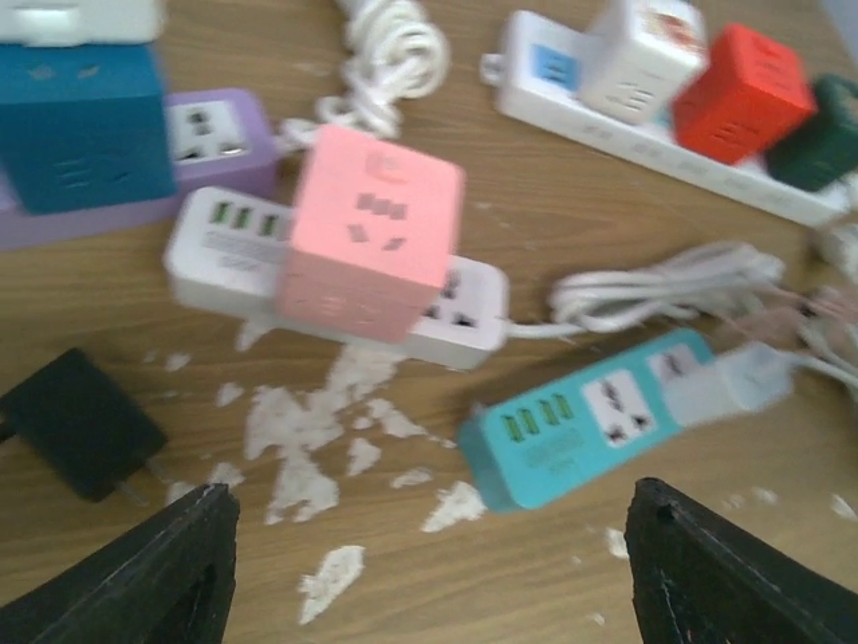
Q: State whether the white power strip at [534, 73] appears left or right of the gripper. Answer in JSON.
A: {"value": "right"}
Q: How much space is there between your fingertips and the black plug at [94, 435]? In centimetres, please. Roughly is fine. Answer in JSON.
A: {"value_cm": 16}
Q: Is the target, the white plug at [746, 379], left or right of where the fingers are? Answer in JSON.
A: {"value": "right"}
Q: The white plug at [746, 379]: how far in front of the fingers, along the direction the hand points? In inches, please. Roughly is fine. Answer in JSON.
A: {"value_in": 6}
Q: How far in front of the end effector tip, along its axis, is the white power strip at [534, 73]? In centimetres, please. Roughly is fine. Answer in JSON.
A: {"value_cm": 32}
